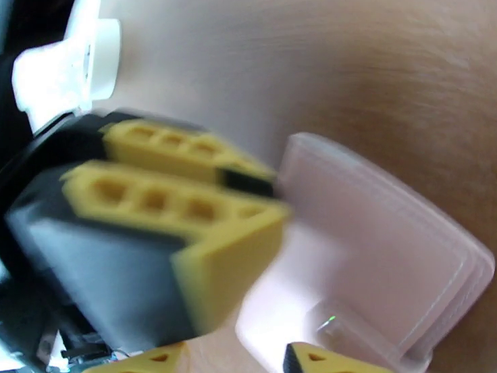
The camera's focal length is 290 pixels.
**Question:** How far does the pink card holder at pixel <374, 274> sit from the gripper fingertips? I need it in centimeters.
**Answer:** Around 5.0 centimeters.

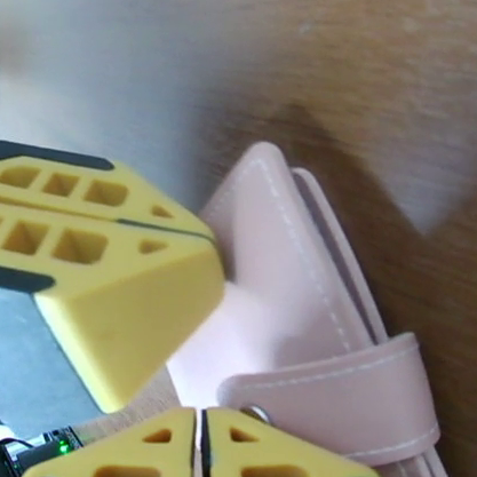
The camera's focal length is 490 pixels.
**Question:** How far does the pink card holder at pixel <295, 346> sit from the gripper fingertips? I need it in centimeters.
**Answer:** Around 2.0 centimeters.

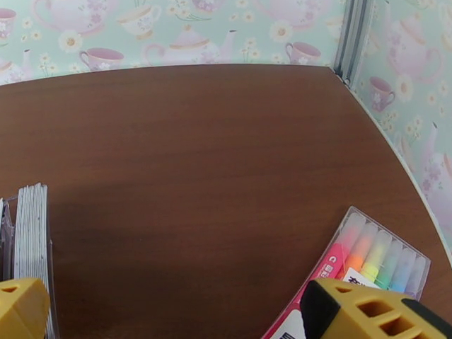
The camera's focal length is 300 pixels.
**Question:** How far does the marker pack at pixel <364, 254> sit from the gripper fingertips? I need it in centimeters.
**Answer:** Around 15.7 centimeters.

